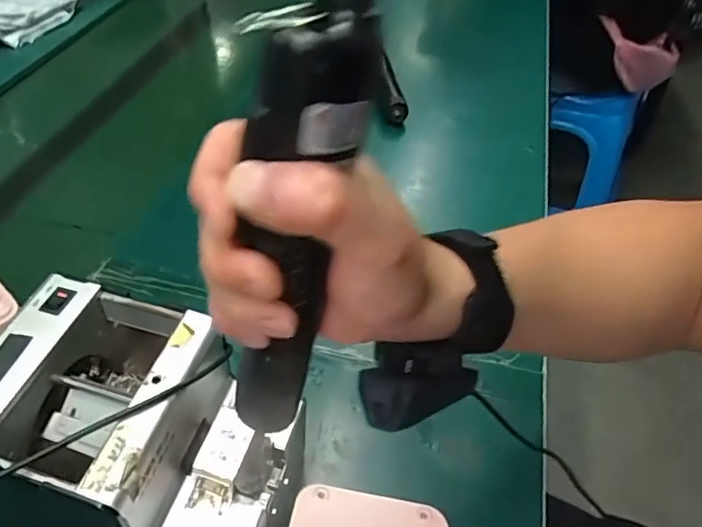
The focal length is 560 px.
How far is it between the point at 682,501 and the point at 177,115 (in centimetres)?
101.9

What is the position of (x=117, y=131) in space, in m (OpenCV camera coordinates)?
(-0.473, -0.265, 1.092)

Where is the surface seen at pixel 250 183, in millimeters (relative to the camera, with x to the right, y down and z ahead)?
(-31, -25, 170)

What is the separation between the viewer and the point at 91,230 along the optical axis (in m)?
1.207

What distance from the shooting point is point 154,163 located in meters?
1.158

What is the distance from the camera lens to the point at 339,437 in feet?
1.454

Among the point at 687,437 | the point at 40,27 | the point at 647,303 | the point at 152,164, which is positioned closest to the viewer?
the point at 647,303

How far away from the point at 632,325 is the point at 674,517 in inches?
21.92

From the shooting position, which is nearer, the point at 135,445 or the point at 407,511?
the point at 135,445

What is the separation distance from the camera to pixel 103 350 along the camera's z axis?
362 mm

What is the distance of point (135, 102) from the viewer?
104.9 centimetres

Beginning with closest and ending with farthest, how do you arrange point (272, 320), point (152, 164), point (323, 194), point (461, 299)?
point (323, 194)
point (272, 320)
point (461, 299)
point (152, 164)

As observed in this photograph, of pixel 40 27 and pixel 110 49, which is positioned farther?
pixel 110 49

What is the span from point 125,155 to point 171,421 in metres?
0.926

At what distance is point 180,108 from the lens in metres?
1.063

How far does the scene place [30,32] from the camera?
0.991m

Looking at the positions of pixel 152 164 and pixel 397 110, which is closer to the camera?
pixel 397 110

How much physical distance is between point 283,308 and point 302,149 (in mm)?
66

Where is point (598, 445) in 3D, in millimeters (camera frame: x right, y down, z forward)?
(333, 247, 791)

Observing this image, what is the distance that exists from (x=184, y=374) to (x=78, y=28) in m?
0.955

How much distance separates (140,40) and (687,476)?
4.130 ft

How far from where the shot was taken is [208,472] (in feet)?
1.024

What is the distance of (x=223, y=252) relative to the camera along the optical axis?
0.669ft
